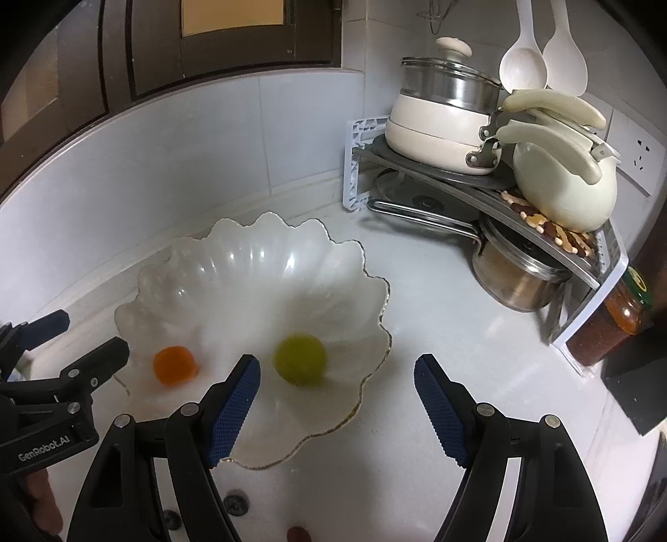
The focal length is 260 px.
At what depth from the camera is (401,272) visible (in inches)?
13.54

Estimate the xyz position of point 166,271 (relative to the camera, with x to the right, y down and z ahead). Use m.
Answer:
(-0.207, -0.018, 0.261)

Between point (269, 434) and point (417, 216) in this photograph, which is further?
point (417, 216)

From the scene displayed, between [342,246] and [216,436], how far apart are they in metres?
0.238

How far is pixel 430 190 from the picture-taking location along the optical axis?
0.449 m

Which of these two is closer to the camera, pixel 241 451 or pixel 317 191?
pixel 241 451

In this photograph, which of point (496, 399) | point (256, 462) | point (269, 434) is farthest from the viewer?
point (496, 399)

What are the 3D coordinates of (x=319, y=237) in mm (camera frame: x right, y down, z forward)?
(-20, -57, 294)

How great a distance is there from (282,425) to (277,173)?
35.0 cm

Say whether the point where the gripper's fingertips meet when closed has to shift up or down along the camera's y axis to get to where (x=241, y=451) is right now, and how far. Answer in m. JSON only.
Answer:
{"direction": "down", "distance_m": 0.084}

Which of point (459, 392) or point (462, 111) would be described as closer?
point (459, 392)

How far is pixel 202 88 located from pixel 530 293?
0.497 m

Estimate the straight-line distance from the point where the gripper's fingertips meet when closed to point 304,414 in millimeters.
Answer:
100

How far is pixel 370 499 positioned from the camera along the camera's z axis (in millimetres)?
161

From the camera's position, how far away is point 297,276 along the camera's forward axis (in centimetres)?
30.7

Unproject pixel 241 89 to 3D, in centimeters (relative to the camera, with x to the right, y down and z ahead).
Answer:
(-12.7, -25.9, 24.7)

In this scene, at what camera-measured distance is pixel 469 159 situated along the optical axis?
0.825 ft

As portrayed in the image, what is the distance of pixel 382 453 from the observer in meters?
0.190

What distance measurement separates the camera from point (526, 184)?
0.231m

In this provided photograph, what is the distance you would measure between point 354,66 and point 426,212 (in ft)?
0.979

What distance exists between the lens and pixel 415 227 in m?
0.418

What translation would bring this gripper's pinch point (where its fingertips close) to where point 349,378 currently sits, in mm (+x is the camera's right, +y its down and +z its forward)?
(9, 40, 76)

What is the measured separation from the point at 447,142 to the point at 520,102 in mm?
112

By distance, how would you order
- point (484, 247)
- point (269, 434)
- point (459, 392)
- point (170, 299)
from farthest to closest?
point (484, 247), point (170, 299), point (269, 434), point (459, 392)

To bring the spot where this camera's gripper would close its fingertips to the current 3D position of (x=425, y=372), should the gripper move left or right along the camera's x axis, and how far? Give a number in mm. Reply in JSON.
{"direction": "right", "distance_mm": 35}

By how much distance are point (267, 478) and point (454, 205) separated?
47.0 centimetres

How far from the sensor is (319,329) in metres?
0.269
